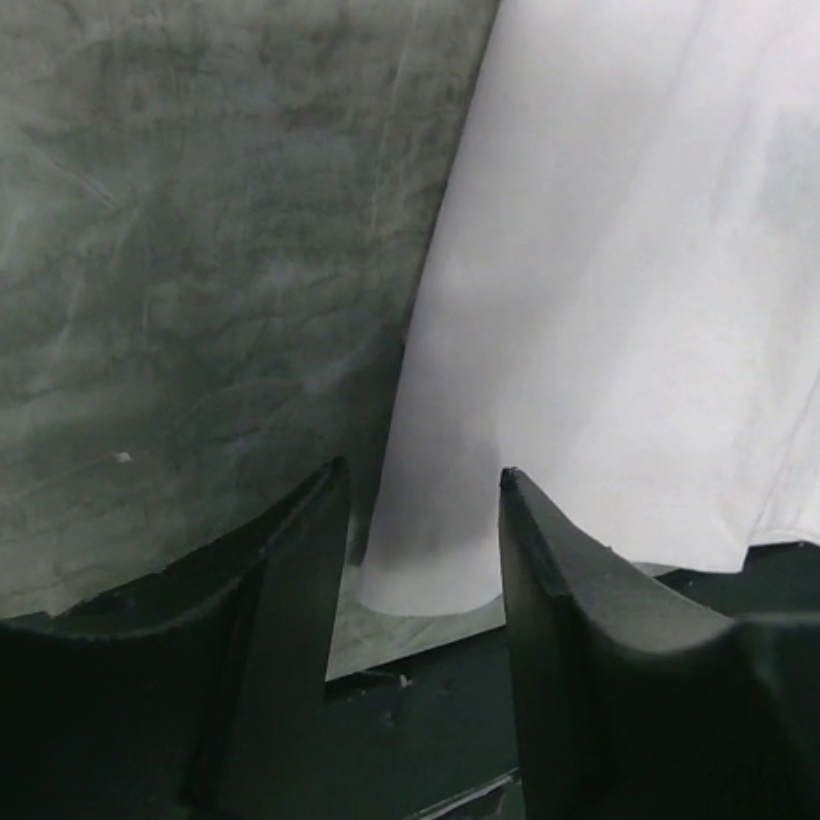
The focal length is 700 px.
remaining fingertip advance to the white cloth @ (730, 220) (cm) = 7.3
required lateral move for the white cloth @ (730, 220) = right
